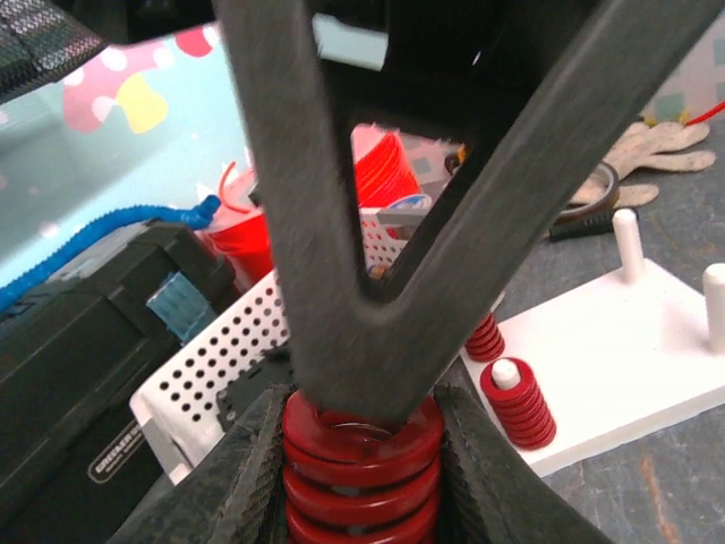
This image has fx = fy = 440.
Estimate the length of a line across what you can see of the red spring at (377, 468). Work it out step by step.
Actual size ≈ 2.7 cm
Endpoints: (284, 468), (441, 468)
Size in the image = 441 - 284 = 157 px
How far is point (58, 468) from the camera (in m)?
0.36
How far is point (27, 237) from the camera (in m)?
0.54
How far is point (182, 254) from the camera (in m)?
0.47
